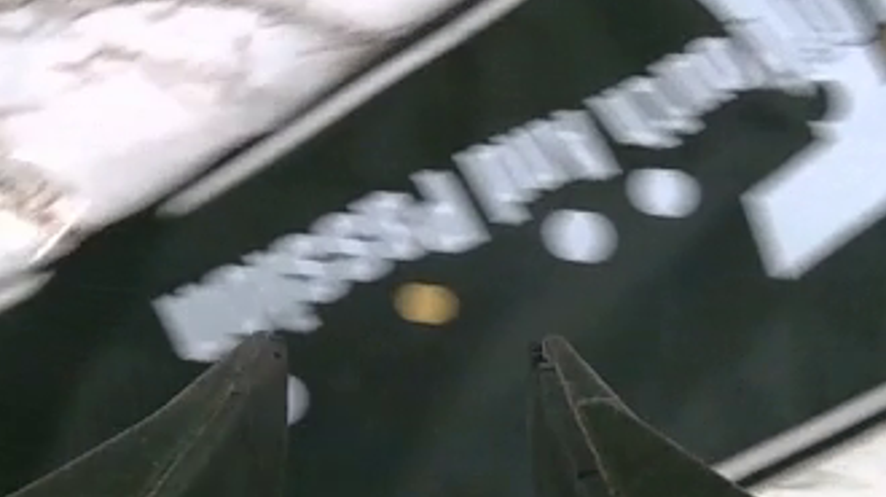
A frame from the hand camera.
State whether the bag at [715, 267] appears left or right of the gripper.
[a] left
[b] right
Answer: [b] right
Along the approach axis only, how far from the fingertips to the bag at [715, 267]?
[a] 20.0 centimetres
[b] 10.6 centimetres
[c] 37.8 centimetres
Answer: [b] 10.6 centimetres
